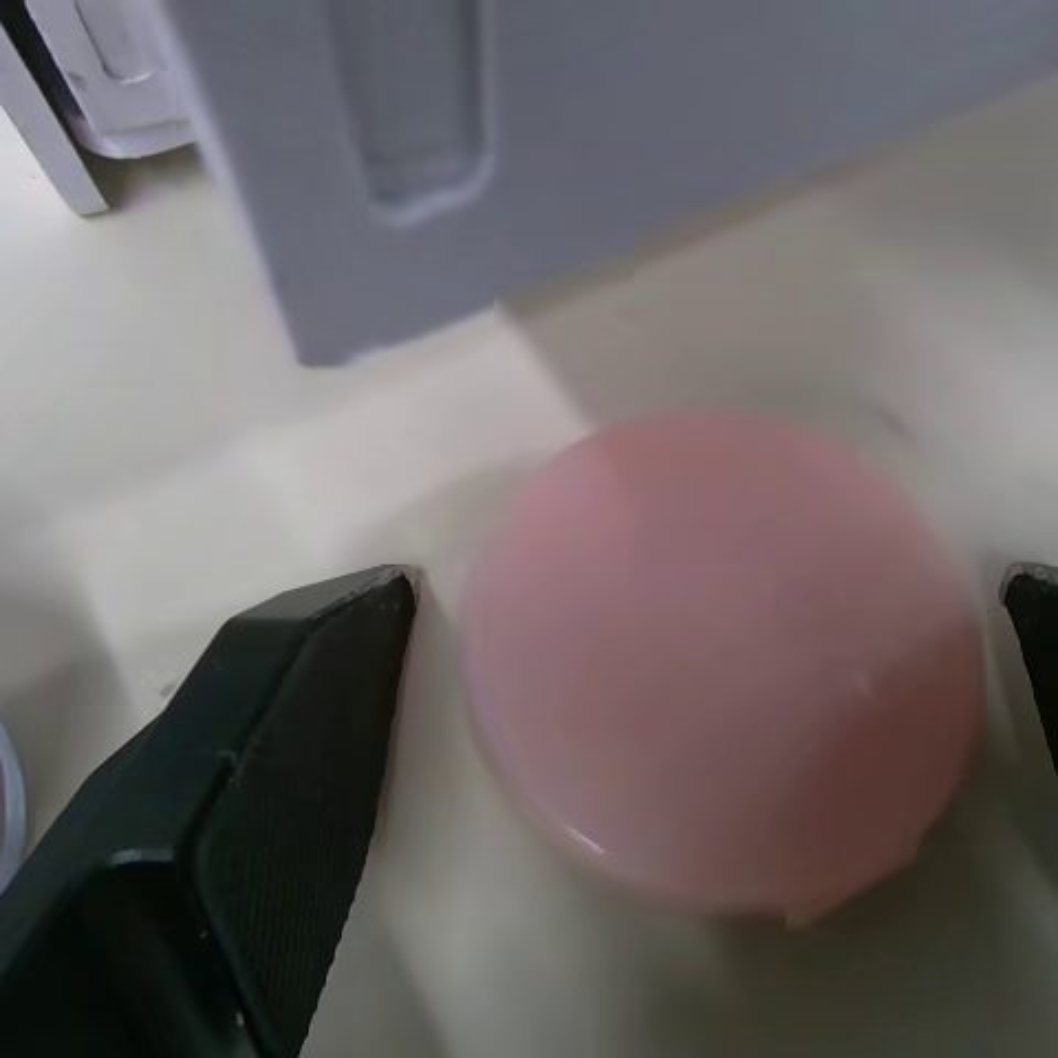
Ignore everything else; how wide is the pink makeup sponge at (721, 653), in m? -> about 0.053 meters
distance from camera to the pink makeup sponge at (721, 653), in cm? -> about 8.6 centimeters
